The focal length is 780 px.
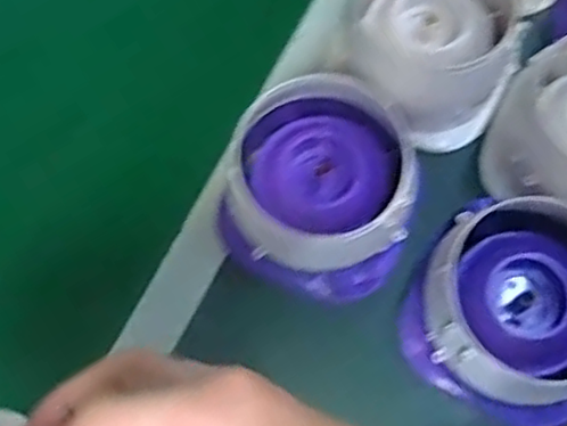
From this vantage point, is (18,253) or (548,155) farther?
(18,253)

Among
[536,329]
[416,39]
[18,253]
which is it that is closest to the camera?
[536,329]

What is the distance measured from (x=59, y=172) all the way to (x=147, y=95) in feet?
0.409

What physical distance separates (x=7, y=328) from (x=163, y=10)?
37.0cm

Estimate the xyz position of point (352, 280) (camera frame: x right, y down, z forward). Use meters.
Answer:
(0.048, 0.046, 0.545)

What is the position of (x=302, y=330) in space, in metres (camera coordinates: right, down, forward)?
(0.015, 0.091, 0.620)

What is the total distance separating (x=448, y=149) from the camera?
591 millimetres

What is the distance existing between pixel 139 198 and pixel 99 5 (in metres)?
0.221

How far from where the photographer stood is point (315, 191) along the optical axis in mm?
528

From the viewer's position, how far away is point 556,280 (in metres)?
0.505

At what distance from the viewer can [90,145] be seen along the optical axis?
33.42 inches

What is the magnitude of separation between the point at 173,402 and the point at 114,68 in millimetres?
675

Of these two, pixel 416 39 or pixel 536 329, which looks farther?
pixel 416 39

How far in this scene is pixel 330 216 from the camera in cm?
52.9

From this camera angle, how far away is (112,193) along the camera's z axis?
33.38 inches

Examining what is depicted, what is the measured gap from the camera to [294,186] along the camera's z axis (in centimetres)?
52.6

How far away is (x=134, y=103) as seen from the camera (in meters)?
0.859

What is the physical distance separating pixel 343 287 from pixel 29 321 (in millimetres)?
383

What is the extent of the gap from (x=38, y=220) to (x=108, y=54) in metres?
0.194

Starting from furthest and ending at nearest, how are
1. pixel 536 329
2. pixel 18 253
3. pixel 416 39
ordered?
pixel 18 253 > pixel 416 39 > pixel 536 329

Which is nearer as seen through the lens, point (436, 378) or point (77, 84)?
point (436, 378)

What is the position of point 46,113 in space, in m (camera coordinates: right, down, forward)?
(-0.253, -0.107, 0.837)

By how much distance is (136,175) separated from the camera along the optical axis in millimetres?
855
